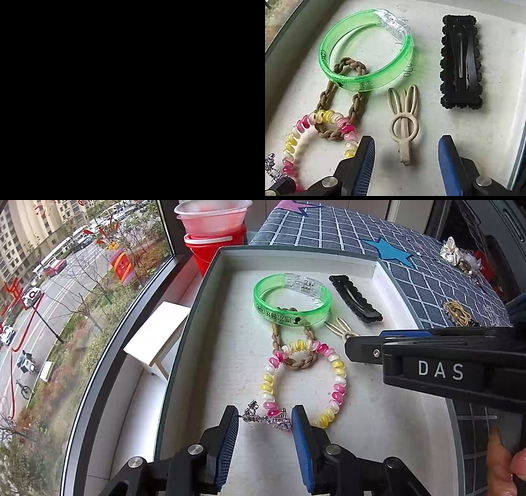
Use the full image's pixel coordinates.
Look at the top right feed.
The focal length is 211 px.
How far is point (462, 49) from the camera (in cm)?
14.8
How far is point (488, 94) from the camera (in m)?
0.14
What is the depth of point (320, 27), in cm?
20.3
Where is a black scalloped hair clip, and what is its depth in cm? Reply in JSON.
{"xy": [461, 64], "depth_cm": 14.3}
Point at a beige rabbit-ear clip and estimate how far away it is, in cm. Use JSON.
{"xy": [404, 126], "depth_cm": 13.7}
